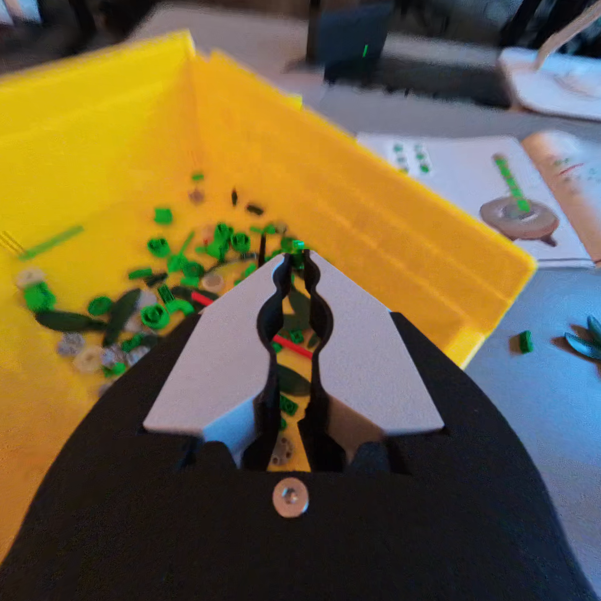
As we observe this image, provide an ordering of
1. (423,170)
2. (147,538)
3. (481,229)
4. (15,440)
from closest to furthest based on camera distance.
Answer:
(147,538)
(15,440)
(481,229)
(423,170)

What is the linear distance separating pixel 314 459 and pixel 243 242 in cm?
16.0

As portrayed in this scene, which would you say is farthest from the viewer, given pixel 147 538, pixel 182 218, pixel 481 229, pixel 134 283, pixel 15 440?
pixel 182 218

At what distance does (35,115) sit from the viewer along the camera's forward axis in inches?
7.35

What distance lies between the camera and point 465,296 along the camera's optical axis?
17.7 centimetres

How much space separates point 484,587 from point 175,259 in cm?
23.6

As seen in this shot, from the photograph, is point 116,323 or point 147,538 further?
point 116,323

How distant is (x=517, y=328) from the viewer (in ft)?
0.80

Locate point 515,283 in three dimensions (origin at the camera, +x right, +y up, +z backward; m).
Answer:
(0.107, 0.010, -0.153)

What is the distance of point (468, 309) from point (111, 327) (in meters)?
0.23

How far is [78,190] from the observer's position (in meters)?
0.23

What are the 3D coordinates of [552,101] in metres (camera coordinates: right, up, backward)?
(0.343, 0.273, -0.401)

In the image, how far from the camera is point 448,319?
0.630 feet

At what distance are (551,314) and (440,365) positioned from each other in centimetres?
24.1

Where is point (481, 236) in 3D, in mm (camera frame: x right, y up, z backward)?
(90, 33, -151)

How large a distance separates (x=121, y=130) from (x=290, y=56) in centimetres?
30.9

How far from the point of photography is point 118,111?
0.713 ft

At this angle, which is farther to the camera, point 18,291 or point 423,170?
point 423,170

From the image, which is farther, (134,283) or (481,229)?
(134,283)

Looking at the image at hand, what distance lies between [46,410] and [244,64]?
441mm

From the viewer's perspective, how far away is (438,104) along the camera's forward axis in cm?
38.2

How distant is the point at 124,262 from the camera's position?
0.784ft

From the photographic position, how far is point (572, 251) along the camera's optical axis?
0.28 m
